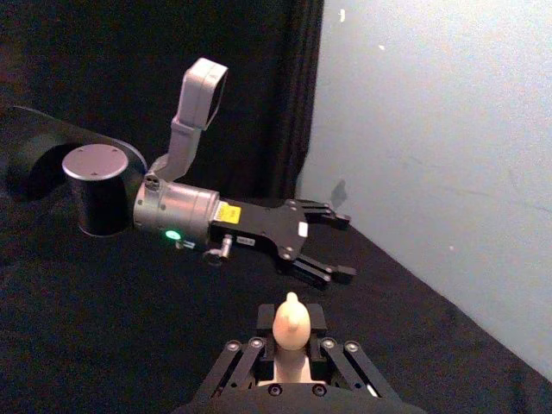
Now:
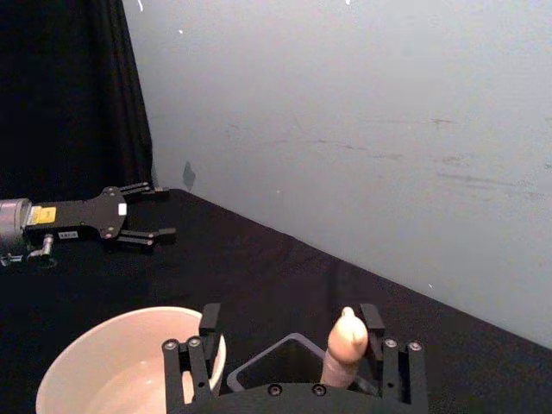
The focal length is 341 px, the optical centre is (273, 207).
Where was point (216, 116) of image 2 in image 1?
[395, 143]
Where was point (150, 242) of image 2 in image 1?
[327, 278]
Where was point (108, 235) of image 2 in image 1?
[286, 256]
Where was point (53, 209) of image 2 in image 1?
[238, 209]
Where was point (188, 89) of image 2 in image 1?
[370, 107]
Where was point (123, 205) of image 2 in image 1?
[304, 225]
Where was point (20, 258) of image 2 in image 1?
[192, 245]
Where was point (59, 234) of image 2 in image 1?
[238, 237]
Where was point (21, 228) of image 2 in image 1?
[208, 221]
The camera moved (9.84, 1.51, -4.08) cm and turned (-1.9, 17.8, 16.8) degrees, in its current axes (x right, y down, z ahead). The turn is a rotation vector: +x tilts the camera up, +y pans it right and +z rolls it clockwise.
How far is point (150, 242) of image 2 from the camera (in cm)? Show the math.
In image 1: (327, 278)
Lens distortion: small
Without the rotation = (327, 278) rotated by (1.9, -17.8, -16.8) degrees = (238, 263)
Parallax in x = 238 − 150 = 88 px
Pixels from centre = 238 − 273 = -35 px
Depth = (focal length × move right − pixels from centre × move ahead) ÷ parallax = (341 × 9.84 − (-35) × (-4.08)) ÷ 88 = (3355.44 − 142.8) ÷ 88 = 3212.64 ÷ 88 = 36.5 cm
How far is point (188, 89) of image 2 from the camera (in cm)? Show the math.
In image 1: (370, 107)
Lens distortion: small
Without the rotation = (370, 107) rotated by (1.9, -17.8, -16.8) degrees = (230, 89)
Parallax in x = 230 − 188 = 42 px
Pixels from centre = 230 − 273 = -43 px
Depth = (focal length × move right − pixels from centre × move ahead) ÷ parallax = (341 × 9.84 − (-43) × (-4.08)) ÷ 42 = (3355.44 − 175.44) ÷ 42 = 3180 ÷ 42 = 75.7 cm
